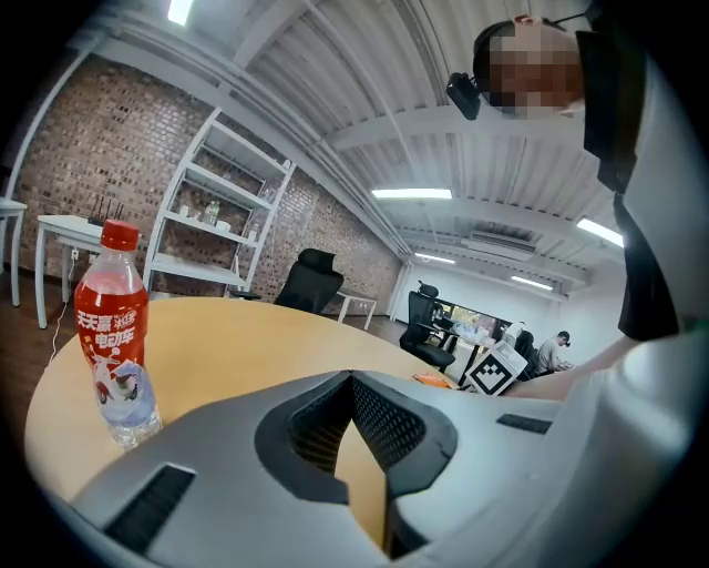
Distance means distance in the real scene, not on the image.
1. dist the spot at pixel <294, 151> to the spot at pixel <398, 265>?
The distance is about 483.5 cm.
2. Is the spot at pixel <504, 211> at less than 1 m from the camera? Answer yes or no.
no
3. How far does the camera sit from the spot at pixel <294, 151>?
It's about 201.4 cm away.
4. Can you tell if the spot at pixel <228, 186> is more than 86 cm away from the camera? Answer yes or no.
yes
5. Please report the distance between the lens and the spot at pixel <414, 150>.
The spot at pixel <414, 150> sits about 183.0 cm away.
